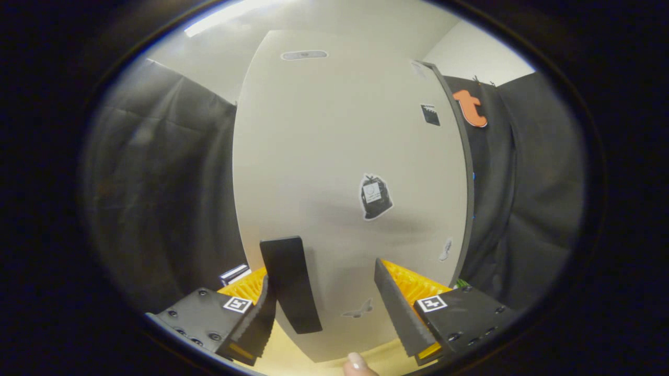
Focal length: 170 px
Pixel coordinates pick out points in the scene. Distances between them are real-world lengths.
**Checking: how far is the spot at x=481, y=167 from the spot at x=212, y=268?**
It's about 1326 mm.

**what is the distance from camera to the spot at x=207, y=229 minus the distance to the spot at x=252, y=297**
About 527 mm further away.

**Camera distance of the spot at x=231, y=201?**
Its depth is about 778 mm.

**Tell me the distance from the viewpoint to the spot at x=226, y=236.**
It's 703 mm away.

**How far away from the viewer does the spot at x=231, y=121 sit?**
Somewhere near 771 mm.

**In this picture, how far from the camera is the spot at x=481, y=167?**
Somewhere near 544 mm.

